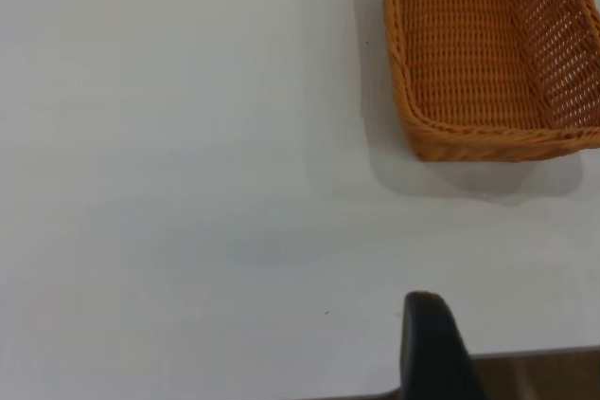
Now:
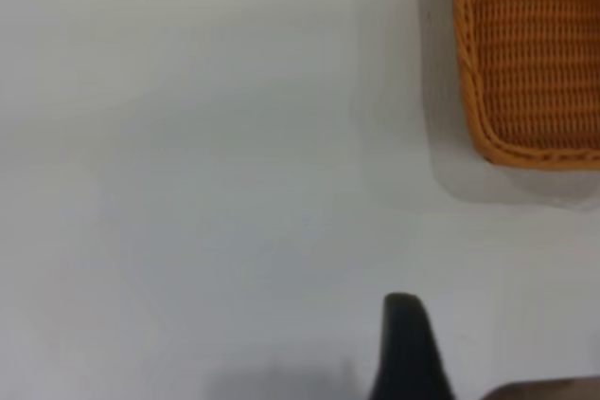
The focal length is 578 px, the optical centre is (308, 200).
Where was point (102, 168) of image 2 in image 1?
[53, 160]
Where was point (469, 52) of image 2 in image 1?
[399, 51]
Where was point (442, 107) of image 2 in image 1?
[378, 115]
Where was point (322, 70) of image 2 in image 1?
[269, 82]
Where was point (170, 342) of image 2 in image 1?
[110, 322]
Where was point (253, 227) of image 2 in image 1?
[199, 215]
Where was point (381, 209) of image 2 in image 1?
[323, 200]
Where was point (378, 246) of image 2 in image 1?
[320, 233]
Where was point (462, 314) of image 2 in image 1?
[400, 294]
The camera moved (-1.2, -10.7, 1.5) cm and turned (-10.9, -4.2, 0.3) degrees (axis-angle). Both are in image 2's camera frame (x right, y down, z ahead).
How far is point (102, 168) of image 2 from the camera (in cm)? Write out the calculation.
Same point in image 1: (53, 160)
Lens distortion: small
With the camera's turn undone = (53, 160) rotated by (10.9, 4.2, -0.3) degrees = (95, 51)
Disparity in y = 51 - 168 = -117 px
Pixels from centre = 51 - 200 = -149 px
Depth = (focal length * move down - pixels from centre * move ahead) / disparity = (578 * (-10.7) - (-149) * 1.5) / (-117) = (-6184.6 - (-223.5)) / (-117) = -5961.1 / (-117) = 50.9 cm
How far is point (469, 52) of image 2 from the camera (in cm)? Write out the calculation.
Same point in image 1: (399, 51)
Lens distortion: small
With the camera's turn undone = (399, 51) rotated by (10.9, 4.2, -0.3) degrees = (450, -78)
Disparity in y = -78 - 52 = -130 px
Pixels from centre = -78 - 200 = -278 px
Depth = (focal length * move down - pixels from centre * move ahead) / disparity = (578 * (-10.7) - (-278) * 1.5) / (-130) = (-6184.6 - (-417)) / (-130) = -5767.6 / (-130) = 44.4 cm
